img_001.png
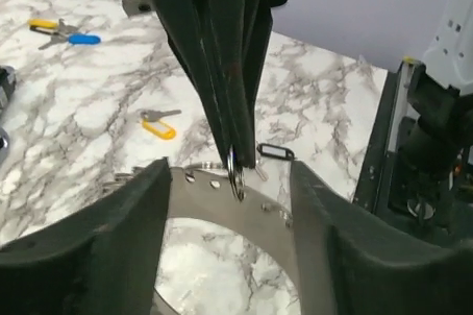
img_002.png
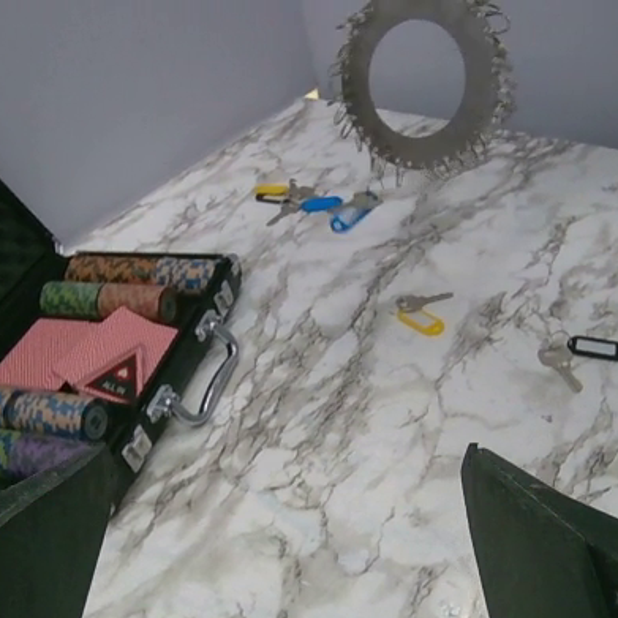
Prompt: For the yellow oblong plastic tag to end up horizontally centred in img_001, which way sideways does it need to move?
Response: Right.

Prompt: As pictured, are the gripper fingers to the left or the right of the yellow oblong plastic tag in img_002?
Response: Left.

